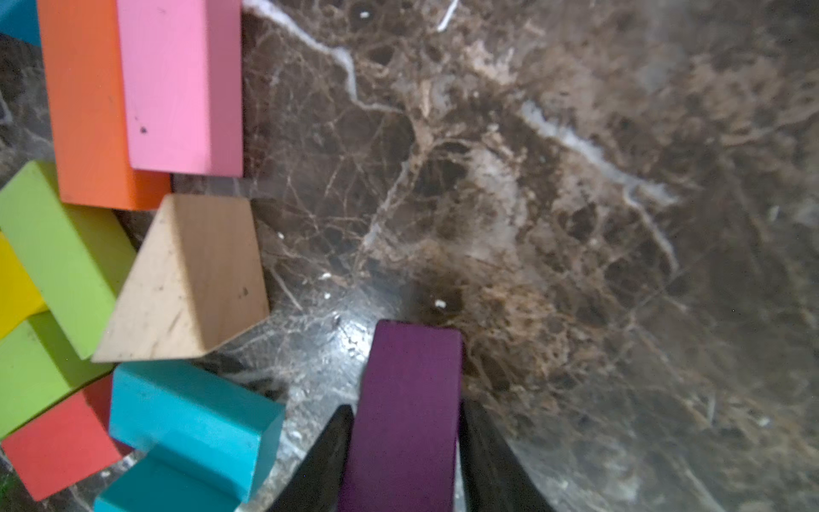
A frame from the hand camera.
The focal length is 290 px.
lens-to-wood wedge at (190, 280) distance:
7cm
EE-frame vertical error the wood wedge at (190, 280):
up 5cm
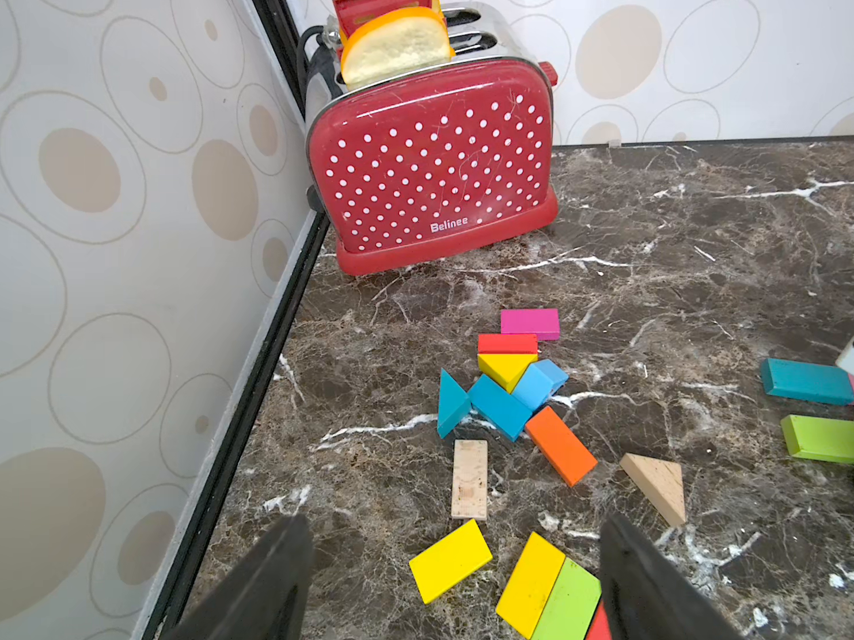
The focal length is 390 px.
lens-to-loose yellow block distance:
30cm
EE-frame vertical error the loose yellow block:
down 21cm
